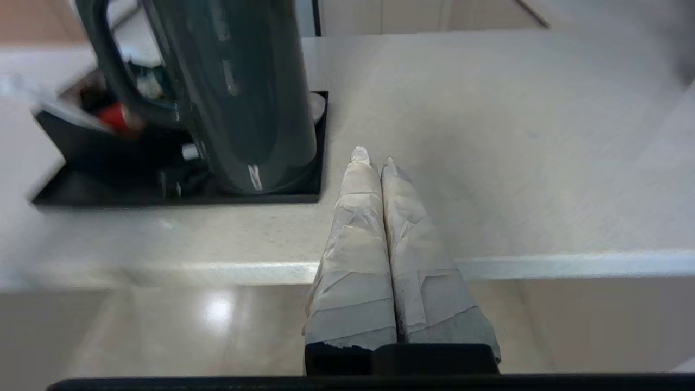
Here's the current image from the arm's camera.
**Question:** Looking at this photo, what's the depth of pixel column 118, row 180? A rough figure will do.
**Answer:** 42 cm

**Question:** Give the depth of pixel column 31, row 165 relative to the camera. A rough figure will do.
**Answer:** 43 cm

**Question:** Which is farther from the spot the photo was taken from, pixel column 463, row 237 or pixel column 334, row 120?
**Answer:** pixel column 334, row 120

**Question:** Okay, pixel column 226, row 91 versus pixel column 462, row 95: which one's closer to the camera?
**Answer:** pixel column 226, row 91

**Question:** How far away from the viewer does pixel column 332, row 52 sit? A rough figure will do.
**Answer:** 63 cm

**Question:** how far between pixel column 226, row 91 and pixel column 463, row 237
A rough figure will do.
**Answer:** 27 cm

